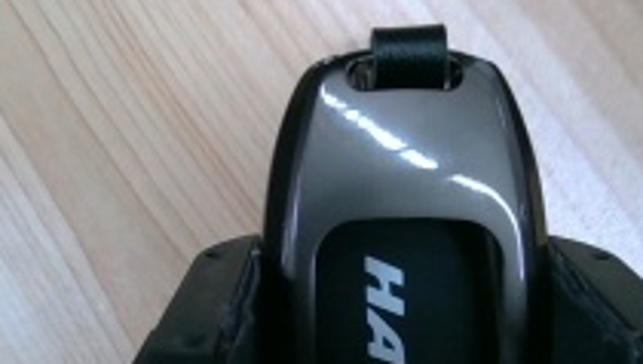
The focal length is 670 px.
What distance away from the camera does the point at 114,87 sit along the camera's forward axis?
6.81 inches

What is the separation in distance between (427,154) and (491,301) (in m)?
0.021

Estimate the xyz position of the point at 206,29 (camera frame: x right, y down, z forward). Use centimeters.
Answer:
(-2.9, -3.8, 17.2)

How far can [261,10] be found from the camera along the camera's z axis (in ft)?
0.562

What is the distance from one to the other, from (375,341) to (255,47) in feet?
0.334

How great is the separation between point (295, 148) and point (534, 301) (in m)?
0.038

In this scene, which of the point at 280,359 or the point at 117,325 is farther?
the point at 117,325

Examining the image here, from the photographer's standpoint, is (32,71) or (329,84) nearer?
(329,84)

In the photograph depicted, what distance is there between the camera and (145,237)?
0.543ft

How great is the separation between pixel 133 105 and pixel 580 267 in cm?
12.1

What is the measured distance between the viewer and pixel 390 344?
87 mm

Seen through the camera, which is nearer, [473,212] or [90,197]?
[473,212]

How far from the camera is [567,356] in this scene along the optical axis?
8.4 centimetres

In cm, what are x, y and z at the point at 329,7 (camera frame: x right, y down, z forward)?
(0.2, -4.3, 16.9)

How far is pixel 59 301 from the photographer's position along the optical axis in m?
0.166

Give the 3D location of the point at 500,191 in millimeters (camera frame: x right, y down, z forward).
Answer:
(24, 1, 88)

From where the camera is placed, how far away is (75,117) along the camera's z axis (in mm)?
173

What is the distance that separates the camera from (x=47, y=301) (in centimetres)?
16.6

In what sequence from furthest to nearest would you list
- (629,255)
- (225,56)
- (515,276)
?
(225,56)
(629,255)
(515,276)

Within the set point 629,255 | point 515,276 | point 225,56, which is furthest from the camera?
point 225,56

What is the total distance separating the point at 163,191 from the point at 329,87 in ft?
0.278

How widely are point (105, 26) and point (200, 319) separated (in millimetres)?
120

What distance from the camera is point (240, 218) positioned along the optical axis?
163mm
